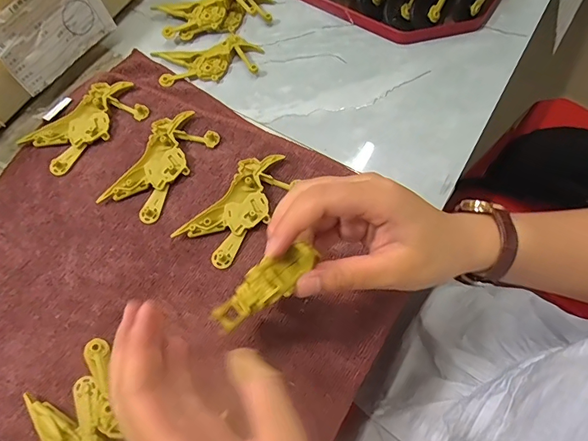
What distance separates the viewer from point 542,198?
62.4 centimetres

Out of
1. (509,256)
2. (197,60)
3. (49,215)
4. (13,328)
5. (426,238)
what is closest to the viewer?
(426,238)

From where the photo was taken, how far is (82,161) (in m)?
0.373

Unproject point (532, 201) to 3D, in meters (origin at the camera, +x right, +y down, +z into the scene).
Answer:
(0.349, -0.028, 0.631)

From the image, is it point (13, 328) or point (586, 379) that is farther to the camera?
point (13, 328)

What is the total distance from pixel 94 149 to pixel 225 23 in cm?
17.5

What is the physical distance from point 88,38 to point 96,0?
0.111ft

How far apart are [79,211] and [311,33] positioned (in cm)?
27.3

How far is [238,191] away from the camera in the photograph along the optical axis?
13.88 inches

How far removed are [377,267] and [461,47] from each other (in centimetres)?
28.5

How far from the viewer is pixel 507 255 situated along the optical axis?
26.5cm

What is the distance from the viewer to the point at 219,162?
36.8 centimetres

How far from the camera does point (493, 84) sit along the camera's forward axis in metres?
0.408

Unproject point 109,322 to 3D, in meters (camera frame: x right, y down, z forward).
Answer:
(-0.136, 0.075, 0.318)

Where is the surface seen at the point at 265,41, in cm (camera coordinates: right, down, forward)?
(-2.8, -17.6, 42.4)

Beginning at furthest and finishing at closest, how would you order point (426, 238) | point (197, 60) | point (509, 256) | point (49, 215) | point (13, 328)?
point (197, 60) > point (49, 215) > point (13, 328) > point (509, 256) > point (426, 238)

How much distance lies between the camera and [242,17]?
1.408ft

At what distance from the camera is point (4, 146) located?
38.8 centimetres

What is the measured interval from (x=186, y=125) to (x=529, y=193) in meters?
0.506

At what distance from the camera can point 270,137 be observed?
0.378 metres

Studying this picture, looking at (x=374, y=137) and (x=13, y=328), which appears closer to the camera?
(x=13, y=328)

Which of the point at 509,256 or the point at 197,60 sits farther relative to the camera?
the point at 197,60

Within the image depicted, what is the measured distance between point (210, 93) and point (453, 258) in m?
0.266
